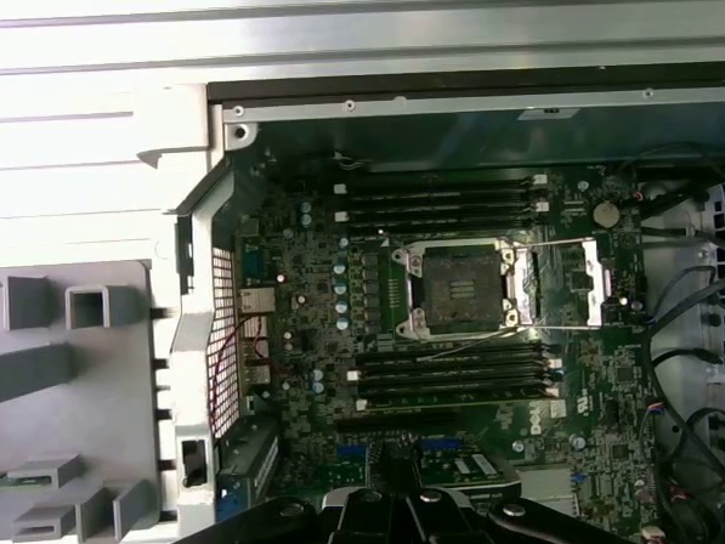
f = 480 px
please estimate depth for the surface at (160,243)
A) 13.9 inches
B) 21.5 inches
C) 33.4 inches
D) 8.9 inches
D
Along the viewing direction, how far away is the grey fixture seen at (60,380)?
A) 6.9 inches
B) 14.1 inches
B
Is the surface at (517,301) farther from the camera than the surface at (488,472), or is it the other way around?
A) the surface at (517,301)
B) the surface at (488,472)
A
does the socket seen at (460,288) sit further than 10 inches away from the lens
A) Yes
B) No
A
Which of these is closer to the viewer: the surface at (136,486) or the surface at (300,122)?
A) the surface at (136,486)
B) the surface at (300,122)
B
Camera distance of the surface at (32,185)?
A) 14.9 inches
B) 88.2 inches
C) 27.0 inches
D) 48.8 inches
A
